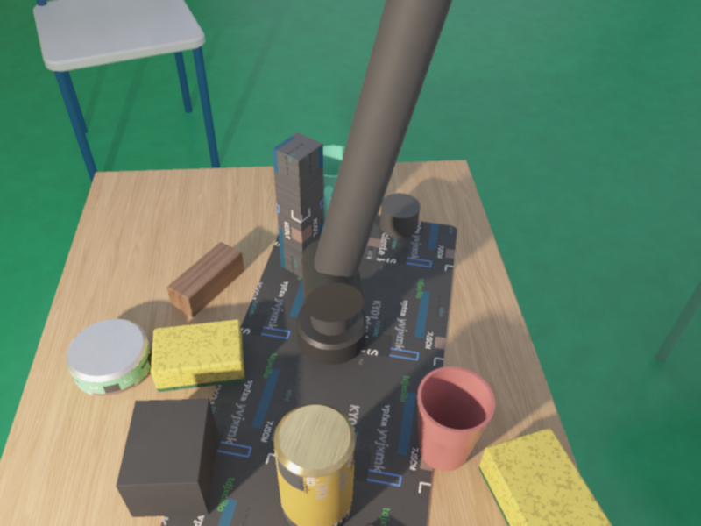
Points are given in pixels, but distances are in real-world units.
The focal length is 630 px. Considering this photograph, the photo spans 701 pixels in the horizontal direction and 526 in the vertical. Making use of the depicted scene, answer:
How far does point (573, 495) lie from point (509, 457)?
0.207 feet

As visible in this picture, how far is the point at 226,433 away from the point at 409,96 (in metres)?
0.381

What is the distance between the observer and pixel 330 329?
26.93 inches

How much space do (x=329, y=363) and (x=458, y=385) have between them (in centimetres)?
15.9

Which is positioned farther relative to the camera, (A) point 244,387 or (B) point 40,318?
(B) point 40,318

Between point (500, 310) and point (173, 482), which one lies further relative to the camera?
point (500, 310)

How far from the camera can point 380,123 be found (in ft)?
1.661

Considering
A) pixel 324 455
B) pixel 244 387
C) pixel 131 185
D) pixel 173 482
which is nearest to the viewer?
pixel 324 455

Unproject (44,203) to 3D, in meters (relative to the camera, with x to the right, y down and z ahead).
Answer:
(-0.962, -0.186, 1.973)

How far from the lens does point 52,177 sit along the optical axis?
2.068m

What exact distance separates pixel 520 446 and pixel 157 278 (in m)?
0.479

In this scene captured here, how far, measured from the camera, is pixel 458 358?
0.719m

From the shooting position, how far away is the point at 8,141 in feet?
7.236

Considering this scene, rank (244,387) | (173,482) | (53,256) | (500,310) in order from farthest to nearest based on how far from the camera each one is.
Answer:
1. (53,256)
2. (500,310)
3. (244,387)
4. (173,482)

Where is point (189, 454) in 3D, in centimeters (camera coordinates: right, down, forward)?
(-14.2, 17.0, 55.6)

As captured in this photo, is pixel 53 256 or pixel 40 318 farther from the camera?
pixel 53 256

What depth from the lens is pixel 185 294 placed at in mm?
733

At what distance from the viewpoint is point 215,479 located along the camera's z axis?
608 mm

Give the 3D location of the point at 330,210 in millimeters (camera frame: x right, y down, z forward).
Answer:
(-18, -49, 588)

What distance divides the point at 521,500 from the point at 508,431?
0.330 feet

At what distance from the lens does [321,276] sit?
2.061 feet

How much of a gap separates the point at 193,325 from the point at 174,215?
0.244 m

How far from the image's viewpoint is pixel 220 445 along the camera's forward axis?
63.3 centimetres
